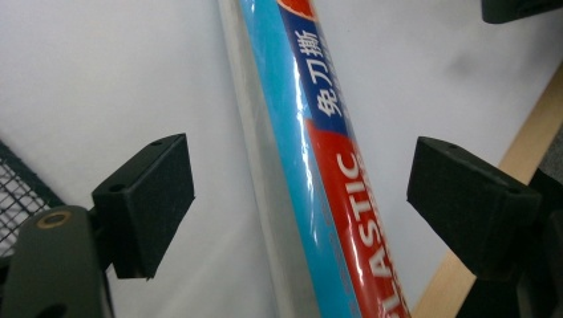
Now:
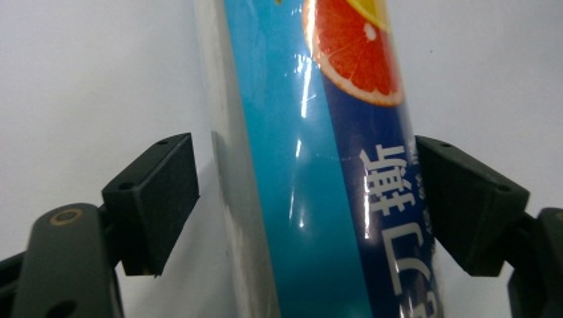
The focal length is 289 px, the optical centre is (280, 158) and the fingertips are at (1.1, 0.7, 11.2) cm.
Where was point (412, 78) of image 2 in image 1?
[339, 53]
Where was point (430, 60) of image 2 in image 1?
[349, 37]
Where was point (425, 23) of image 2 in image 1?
[343, 17]
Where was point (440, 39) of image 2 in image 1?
[352, 25]
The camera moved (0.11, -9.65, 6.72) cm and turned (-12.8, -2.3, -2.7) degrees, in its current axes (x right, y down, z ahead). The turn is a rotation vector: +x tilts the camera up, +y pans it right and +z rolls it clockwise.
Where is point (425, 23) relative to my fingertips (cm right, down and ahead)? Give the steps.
Match in image 1: (343, 17)
Lens distortion: small
Corrected for the turn = (343, 17) rotated by (12.8, 2.3, 2.7) degrees = (375, -72)
Disparity in y = -72 - 23 = -95 px
Pixels from centre = -72 - 158 = -230 px
Depth = (focal length * move down - pixels from centre * move ahead) / disparity = (289 * (-9.65) - (-230) * 6.72) / (-95) = (-2788.85 - (-1545.6)) / (-95) = -1243.25 / (-95) = 13.1 cm
Right of the camera: about 6.7 cm
Down from the camera: about -6.2 cm
Offset = (right, down, depth) - fingertips = (6.7, -6.2, 13.1) - (1.1, 0.7, 11.2) = (5.6, -6.9, 1.9) cm
Between the fingers? no
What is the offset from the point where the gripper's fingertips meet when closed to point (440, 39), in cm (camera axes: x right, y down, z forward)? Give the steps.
Match in image 1: (352, 25)
Lens distortion: small
Corrected for the turn = (352, 25) rotated by (12.8, 2.3, 2.7) degrees = (385, -62)
Disparity in y = -62 - 39 = -101 px
Pixels from centre = -62 - 158 = -220 px
Depth = (focal length * move down - pixels from centre * move ahead) / disparity = (289 * (-9.65) - (-220) * 6.72) / (-101) = (-2788.85 - (-1478.4)) / (-101) = -1310.45 / (-101) = 13.0 cm
Right of the camera: about 7.3 cm
Down from the camera: about -5.5 cm
Offset = (right, down, depth) - fingertips = (7.3, -5.5, 13.0) - (1.1, 0.7, 11.2) = (6.2, -6.2, 1.8) cm
Between the fingers? no
